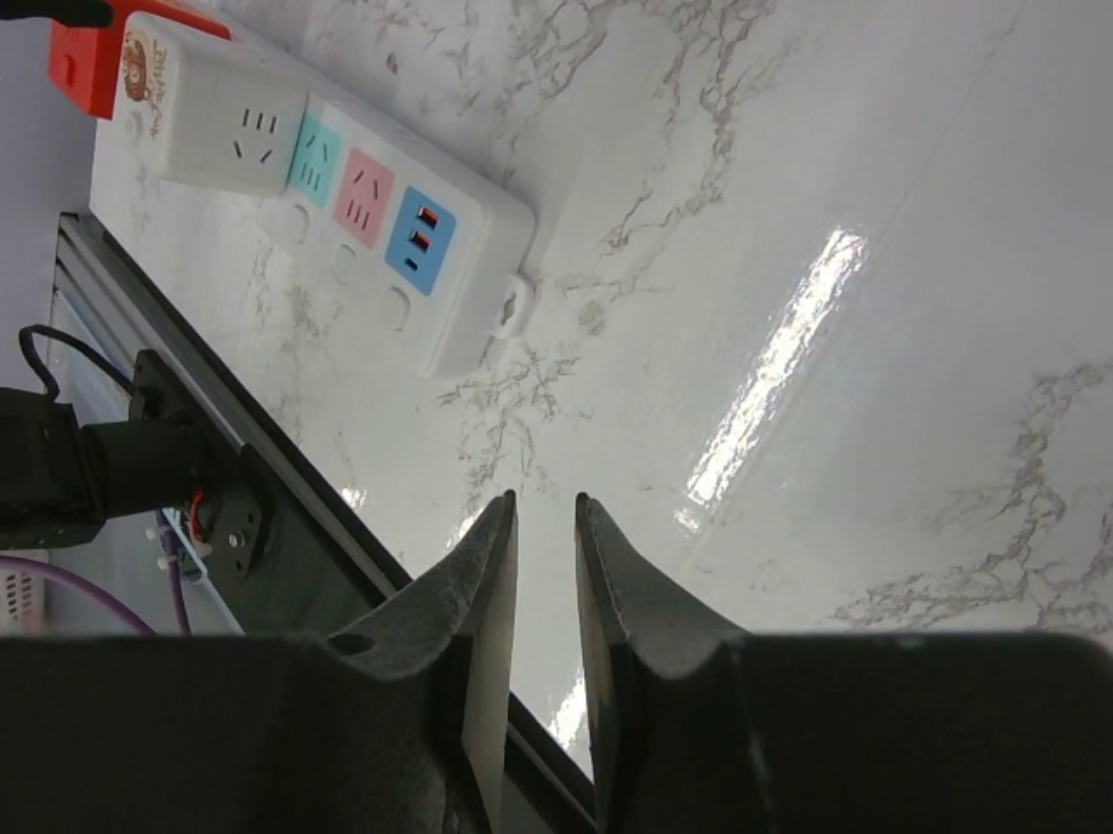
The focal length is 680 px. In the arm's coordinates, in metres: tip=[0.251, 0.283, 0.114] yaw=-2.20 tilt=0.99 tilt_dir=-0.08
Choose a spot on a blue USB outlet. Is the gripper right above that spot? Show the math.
Blue USB outlet: pixel (423, 233)
Spot straight below the gripper: (735, 461)
Offset right in the picture ≈ -0.116 m
Offset up in the picture ≈ 0.085 m
Picture right, in the arm's axes = (cos(yaw), sin(yaw)) = (cos(-2.20), sin(-2.20)) = (-0.589, -0.808)
Picture up, in the arm's axes = (-sin(yaw), cos(yaw)) = (0.808, -0.589)
Move = offset right × picture right + offset up × picture up = -0.116 × (-0.589, -0.808) + 0.085 × (0.808, -0.589) = (0.137, 0.044) m
Target = tip + move = (0.251, 0.283) + (0.137, 0.044) = (0.388, 0.327) m
Distance to move = √(0.137² + 0.044²) = 0.144 m
Lined up (within 0.02 m)? 0.144 ≥ 0.02, so no
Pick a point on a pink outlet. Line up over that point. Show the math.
Pink outlet: pixel (366, 186)
Spot straight below the gripper: (735, 461)
Offset right in the picture ≈ -0.152 m
Offset up in the picture ≈ 0.109 m
Picture right, in the arm's axes = (cos(yaw), sin(yaw)) = (cos(-2.20), sin(-2.20)) = (-0.589, -0.808)
Picture up, in the arm's axes = (-sin(yaw), cos(yaw)) = (0.808, -0.589)
Move = offset right × picture right + offset up × picture up = -0.152 × (-0.589, -0.808) + 0.109 × (0.808, -0.589) = (0.178, 0.059) m
Target = tip + move = (0.251, 0.283) + (0.178, 0.059) = (0.429, 0.342) m
Distance to move = √(0.178² + 0.059²) = 0.188 m
Already lined up (within 0.02 m)? 0.188 ≥ 0.02, so no
